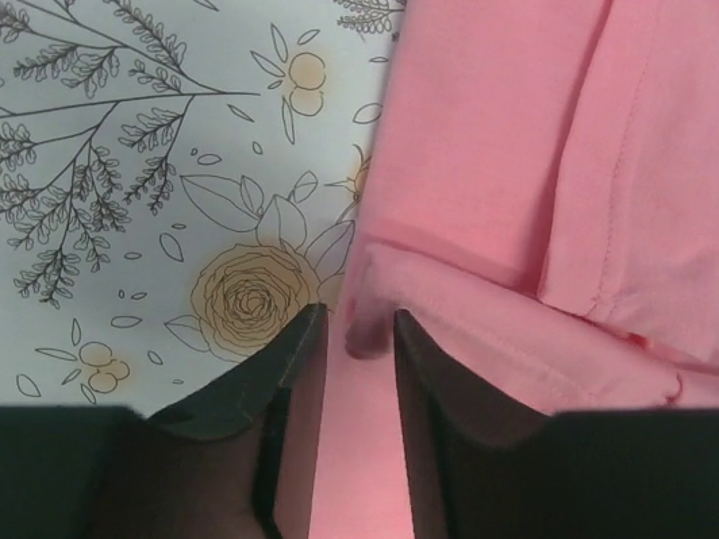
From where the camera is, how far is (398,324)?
125mm

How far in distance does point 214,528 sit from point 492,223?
0.423ft

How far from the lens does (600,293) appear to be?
0.163 meters

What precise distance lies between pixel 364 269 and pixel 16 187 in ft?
0.325

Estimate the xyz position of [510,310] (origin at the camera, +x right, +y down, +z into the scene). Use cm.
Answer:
(4.5, 1.2, 15.9)

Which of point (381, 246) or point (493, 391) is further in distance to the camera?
point (381, 246)

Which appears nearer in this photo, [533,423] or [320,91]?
[533,423]

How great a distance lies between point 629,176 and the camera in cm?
16.2

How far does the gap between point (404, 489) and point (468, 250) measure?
90 millimetres

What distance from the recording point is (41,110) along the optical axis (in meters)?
0.139

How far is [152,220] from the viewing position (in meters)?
0.154

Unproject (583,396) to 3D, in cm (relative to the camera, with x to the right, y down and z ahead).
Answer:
(7.3, 4.1, 17.2)

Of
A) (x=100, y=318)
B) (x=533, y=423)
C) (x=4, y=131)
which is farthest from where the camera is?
(x=100, y=318)

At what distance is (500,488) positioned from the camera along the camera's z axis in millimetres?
48

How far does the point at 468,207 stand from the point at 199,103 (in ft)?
0.276

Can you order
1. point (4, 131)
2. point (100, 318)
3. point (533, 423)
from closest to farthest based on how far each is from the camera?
point (533, 423)
point (4, 131)
point (100, 318)

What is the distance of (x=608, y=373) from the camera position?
16.7 centimetres

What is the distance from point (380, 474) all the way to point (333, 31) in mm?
145

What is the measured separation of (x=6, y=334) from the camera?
0.512ft

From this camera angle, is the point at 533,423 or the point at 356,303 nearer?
the point at 533,423

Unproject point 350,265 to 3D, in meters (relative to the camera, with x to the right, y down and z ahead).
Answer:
(-0.003, -0.001, 0.166)

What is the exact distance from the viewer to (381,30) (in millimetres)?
150

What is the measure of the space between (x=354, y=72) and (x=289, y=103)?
0.82 inches
